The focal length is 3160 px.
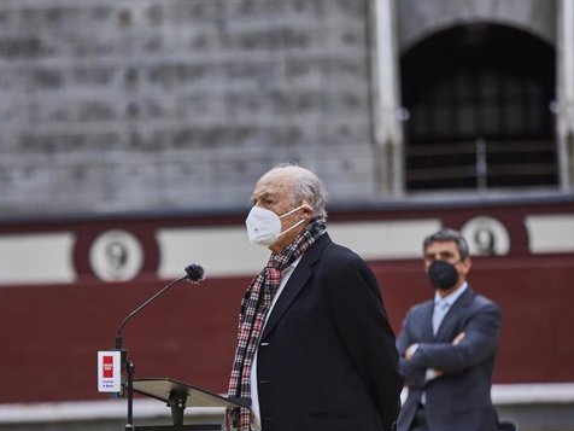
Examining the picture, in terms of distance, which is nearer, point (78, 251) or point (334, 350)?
point (334, 350)

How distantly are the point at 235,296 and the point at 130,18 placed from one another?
262 inches

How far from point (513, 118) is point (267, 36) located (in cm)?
858

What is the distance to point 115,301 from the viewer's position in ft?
77.6

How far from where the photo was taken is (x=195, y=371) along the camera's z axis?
77.0 feet

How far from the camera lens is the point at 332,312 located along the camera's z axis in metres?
8.99

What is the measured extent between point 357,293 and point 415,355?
11.4 feet

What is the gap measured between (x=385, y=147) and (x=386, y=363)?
20.2 m

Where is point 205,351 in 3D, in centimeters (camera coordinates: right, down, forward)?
(-61, 102, 2354)

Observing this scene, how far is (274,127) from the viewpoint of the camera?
97.3ft

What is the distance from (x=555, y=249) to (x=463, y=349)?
44.7 feet

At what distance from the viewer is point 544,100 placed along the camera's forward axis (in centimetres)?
3777

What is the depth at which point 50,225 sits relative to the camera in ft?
85.4

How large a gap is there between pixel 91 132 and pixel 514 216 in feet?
17.6

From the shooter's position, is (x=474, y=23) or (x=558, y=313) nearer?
(x=558, y=313)

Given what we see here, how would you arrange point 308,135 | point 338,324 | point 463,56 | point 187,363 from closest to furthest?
point 338,324
point 187,363
point 308,135
point 463,56

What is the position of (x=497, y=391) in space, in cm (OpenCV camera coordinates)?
(155, 129, 2323)

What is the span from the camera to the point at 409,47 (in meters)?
33.4

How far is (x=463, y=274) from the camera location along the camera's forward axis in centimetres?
1294

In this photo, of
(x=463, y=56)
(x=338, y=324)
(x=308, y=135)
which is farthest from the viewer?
(x=463, y=56)

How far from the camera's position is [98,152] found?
29.4m

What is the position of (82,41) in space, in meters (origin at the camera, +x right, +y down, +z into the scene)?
(-1.93, -1.64, 29.85)
